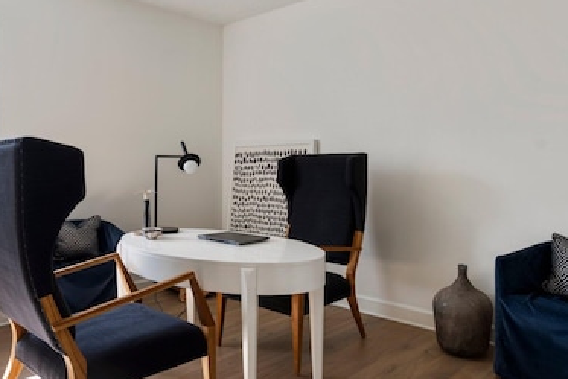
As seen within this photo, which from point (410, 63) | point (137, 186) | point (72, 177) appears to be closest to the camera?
point (72, 177)

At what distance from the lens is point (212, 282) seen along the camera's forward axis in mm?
2284

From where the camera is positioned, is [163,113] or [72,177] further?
[163,113]

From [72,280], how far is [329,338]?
1.72m

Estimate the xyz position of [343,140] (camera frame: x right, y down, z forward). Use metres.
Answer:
(0.47, -0.39, 4.03)

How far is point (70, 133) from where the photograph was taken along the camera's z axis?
3.92 m

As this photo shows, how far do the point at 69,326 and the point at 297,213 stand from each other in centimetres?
198

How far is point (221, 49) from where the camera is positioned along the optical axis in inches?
198

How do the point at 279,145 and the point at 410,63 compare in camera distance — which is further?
the point at 279,145

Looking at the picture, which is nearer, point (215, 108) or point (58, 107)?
point (58, 107)

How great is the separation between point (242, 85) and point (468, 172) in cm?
235

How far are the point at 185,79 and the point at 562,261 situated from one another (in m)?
3.41

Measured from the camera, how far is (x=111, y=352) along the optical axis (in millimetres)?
1953

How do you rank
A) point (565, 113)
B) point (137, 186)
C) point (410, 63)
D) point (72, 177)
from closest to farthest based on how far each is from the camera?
point (72, 177)
point (565, 113)
point (410, 63)
point (137, 186)

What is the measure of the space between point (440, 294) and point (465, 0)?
1.91m

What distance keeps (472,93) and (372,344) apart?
5.75ft

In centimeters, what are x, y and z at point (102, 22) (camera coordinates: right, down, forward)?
(-146, -135, 408)

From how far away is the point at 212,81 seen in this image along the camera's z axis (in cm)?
496

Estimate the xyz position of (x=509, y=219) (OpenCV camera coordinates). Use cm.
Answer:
(140, 19, 318)

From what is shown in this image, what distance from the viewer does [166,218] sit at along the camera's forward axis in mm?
4656

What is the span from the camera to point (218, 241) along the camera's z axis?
2.72m

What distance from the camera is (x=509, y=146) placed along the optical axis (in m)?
3.17

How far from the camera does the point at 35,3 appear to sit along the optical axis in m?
3.69
